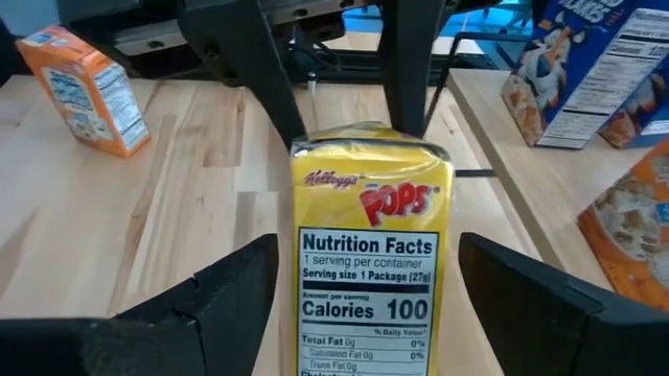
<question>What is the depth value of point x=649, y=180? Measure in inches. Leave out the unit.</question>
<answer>6.5</answer>
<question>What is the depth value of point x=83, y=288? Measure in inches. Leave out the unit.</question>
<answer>11.5</answer>
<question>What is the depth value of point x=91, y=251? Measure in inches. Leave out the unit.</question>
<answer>12.4</answer>
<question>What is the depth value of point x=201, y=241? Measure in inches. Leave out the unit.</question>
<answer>13.2</answer>
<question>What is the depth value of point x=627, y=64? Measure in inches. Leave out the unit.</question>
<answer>7.8</answer>
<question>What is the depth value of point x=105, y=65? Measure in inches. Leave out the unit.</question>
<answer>12.8</answer>
